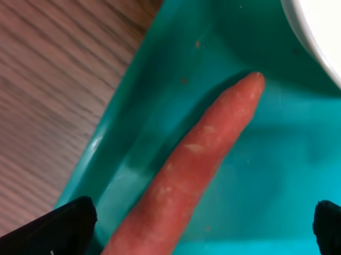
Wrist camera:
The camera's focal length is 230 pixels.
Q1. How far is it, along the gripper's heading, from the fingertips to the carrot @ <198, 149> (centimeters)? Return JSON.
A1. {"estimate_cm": 0.9}

